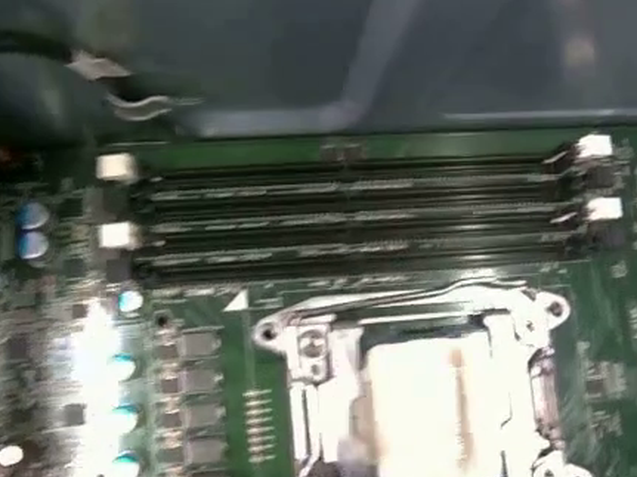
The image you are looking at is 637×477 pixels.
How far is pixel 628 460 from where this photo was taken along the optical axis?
7.32 inches

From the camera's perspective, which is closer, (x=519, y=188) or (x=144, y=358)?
(x=144, y=358)

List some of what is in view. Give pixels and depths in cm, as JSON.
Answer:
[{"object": "cpu", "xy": [438, 409], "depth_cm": 17.5}]

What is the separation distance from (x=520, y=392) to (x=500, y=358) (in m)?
0.013

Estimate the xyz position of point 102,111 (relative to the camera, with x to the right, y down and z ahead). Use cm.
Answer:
(-6.2, -3.6, 17.1)

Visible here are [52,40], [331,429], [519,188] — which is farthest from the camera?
[519,188]

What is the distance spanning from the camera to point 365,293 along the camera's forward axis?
186 mm

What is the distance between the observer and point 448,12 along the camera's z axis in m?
0.140

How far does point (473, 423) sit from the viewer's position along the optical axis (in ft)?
0.575

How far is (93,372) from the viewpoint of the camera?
0.570 ft

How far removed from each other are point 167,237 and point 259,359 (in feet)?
0.155

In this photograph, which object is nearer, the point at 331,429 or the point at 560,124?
the point at 331,429

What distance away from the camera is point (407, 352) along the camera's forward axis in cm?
17.8

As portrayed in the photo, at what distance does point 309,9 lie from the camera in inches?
5.40

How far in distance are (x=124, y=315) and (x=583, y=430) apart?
0.497ft

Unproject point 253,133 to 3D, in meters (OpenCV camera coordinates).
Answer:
(-0.021, -0.034, 0.196)

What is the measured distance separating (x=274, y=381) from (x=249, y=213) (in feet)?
0.176

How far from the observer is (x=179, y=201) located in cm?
18.5
